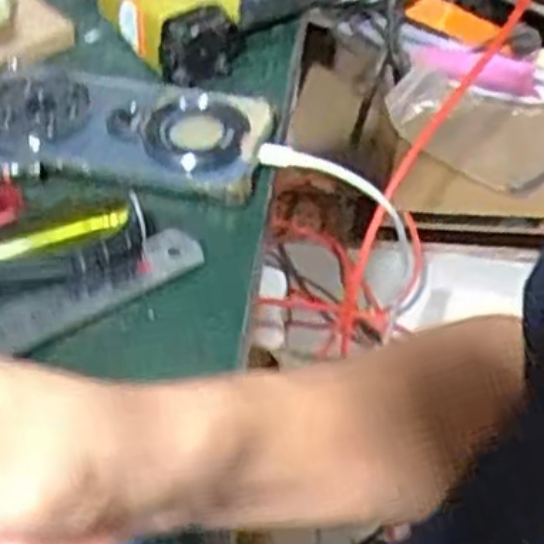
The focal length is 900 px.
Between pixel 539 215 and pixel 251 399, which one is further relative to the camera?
pixel 539 215

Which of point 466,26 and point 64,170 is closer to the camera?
point 64,170

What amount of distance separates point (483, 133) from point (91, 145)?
80.6 cm

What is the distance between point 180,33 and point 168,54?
1.4cm

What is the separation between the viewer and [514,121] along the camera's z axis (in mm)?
1204

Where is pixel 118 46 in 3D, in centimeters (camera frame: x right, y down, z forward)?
(-9.5, -13.8, 56.2)

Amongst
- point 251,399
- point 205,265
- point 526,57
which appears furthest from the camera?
point 526,57

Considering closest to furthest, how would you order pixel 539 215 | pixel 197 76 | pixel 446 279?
pixel 197 76 < pixel 539 215 < pixel 446 279

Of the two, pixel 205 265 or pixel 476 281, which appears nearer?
pixel 205 265

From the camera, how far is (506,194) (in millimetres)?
1281

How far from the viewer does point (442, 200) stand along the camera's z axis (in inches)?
49.83

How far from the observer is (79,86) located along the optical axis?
521 mm

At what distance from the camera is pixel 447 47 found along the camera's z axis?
1.22m

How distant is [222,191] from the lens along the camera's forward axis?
471 mm

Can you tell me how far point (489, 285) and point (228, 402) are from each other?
1286mm

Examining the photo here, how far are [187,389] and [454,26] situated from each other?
106.5 centimetres

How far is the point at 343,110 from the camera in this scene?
1.61 metres

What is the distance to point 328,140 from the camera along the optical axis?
5.489 ft

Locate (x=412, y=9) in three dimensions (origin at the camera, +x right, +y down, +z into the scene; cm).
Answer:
(17.3, -32.9, 121.2)

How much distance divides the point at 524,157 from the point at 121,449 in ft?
3.61

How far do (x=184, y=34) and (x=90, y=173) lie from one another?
0.11 metres

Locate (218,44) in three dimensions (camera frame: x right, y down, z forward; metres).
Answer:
(-0.033, -0.134, 0.552)

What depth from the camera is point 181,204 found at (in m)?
0.47
